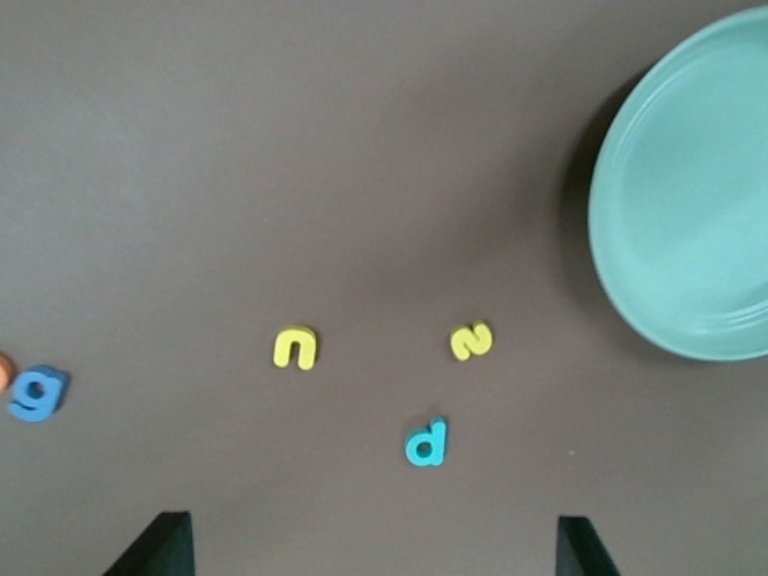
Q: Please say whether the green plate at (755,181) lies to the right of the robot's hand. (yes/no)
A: yes
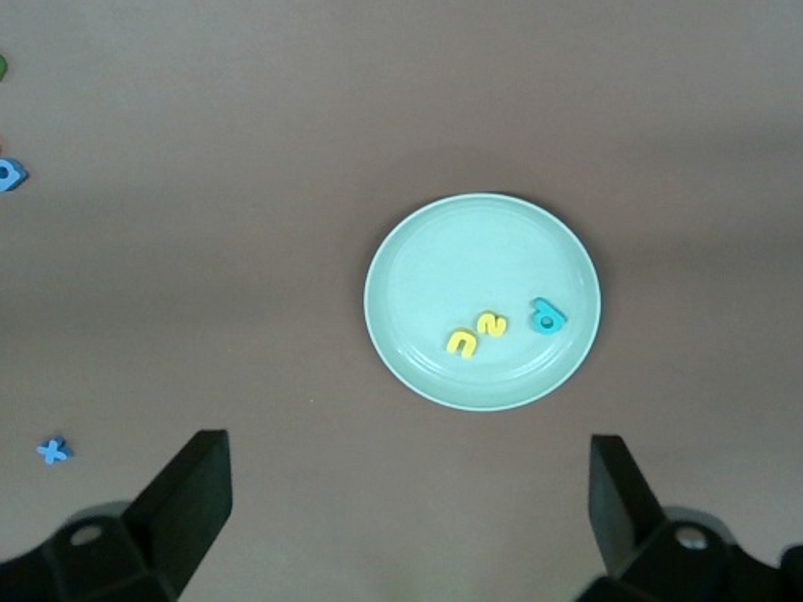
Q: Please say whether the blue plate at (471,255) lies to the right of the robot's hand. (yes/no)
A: yes
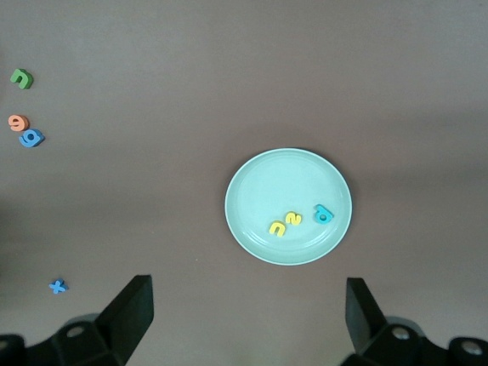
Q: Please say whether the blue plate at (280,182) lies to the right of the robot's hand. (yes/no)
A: yes
